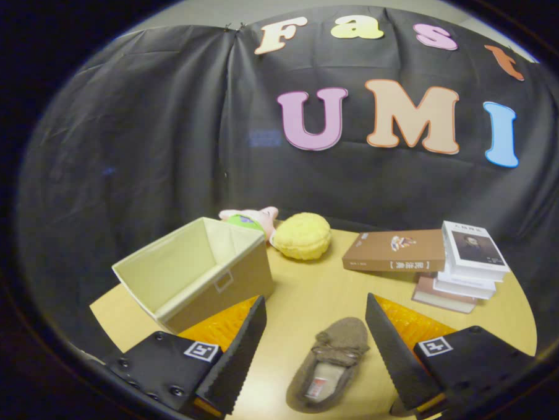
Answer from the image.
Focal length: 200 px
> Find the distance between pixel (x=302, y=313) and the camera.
377 mm
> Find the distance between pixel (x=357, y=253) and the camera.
492 mm
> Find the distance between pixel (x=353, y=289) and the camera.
420 mm
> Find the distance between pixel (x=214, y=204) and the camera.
1031 mm
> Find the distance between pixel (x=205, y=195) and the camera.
982 mm
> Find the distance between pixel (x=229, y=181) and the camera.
1015 mm
